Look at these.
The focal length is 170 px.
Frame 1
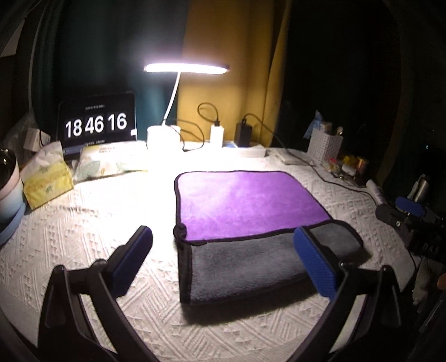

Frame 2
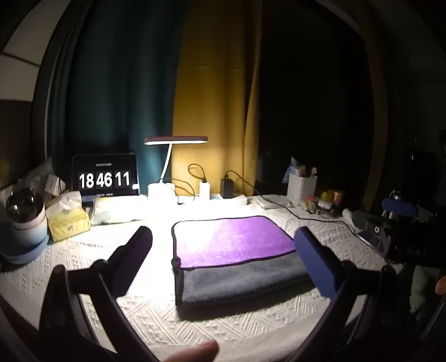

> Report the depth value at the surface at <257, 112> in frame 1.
50.9 cm
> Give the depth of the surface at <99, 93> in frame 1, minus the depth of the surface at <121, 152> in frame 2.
-17.4 cm
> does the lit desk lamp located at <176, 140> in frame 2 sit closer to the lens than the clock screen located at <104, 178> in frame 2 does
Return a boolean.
true
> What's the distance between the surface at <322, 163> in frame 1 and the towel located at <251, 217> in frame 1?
40.4 cm
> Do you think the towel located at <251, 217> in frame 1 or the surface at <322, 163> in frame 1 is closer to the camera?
the towel located at <251, 217> in frame 1
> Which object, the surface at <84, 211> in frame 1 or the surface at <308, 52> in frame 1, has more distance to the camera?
the surface at <308, 52> in frame 1
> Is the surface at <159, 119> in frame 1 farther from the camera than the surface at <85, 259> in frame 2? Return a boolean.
true
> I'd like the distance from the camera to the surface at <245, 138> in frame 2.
61.0 cm
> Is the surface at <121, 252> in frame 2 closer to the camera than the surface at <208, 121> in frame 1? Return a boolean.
true
